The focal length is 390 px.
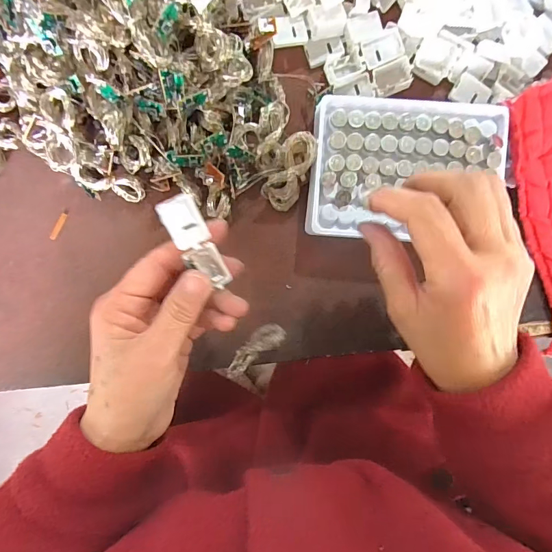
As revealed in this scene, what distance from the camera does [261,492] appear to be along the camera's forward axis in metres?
0.212

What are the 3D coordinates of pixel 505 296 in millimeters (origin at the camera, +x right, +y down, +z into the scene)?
(117, 13, 207)

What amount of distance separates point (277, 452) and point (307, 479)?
10.3cm

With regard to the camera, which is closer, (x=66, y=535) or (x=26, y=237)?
(x=66, y=535)

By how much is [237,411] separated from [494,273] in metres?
0.259

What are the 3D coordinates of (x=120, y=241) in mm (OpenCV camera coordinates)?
(-122, -25, 305)

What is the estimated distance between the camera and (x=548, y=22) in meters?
0.313

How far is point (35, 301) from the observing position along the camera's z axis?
0.296 m

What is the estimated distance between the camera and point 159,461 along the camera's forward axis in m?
0.329

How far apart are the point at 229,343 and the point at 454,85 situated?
0.835 feet

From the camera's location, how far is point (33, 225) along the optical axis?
30.3cm

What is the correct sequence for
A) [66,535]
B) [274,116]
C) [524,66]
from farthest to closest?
[524,66] > [274,116] > [66,535]

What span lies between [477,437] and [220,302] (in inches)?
7.01

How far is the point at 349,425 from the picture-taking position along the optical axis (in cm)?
34.5

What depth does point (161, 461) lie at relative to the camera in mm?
329

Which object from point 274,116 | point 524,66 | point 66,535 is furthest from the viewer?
point 524,66

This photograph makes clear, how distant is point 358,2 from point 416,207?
18.4cm

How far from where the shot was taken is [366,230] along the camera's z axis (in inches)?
9.62

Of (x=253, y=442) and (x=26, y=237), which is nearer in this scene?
(x=26, y=237)

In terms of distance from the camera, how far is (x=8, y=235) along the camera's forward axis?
30.4cm

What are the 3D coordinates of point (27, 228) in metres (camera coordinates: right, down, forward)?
(-0.196, -0.035, 0.302)

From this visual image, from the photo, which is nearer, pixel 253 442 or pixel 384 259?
pixel 384 259

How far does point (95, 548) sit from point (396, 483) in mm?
187
